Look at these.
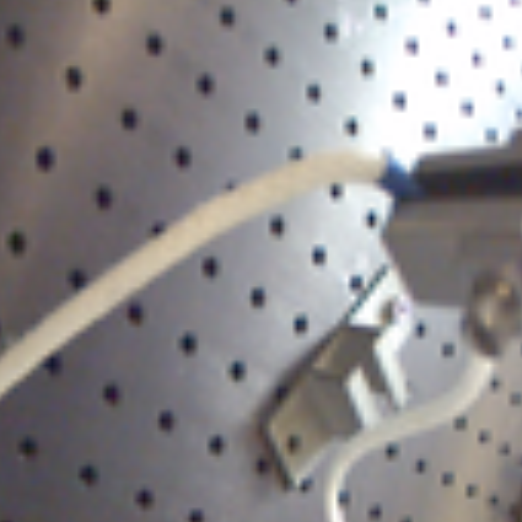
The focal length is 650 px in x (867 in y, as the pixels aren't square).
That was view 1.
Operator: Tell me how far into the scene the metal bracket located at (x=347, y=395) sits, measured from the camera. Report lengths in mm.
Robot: approximately 264 millimetres
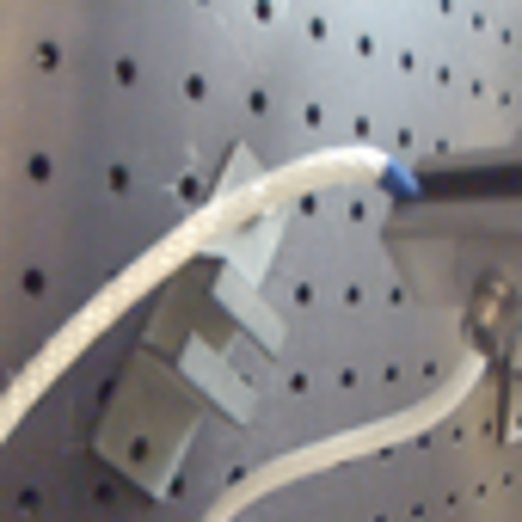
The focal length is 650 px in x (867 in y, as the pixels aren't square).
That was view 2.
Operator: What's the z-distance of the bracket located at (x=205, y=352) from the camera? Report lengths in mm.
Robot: approximately 178 millimetres
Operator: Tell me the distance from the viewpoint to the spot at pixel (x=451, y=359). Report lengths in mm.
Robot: approximately 285 millimetres
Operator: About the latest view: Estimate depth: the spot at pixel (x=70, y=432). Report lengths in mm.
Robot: approximately 185 millimetres
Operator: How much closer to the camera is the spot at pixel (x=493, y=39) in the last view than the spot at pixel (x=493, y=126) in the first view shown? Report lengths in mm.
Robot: 61 millimetres
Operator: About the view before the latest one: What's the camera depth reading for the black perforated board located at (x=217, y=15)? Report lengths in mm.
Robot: approximately 254 millimetres
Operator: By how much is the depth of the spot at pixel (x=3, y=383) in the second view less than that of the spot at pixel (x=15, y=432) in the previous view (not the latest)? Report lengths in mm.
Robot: 41 millimetres
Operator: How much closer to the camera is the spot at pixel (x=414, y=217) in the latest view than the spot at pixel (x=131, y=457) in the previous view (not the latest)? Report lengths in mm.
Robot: 111 millimetres
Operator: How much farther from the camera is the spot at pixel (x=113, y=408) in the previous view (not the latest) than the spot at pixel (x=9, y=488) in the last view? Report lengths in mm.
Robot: 59 millimetres
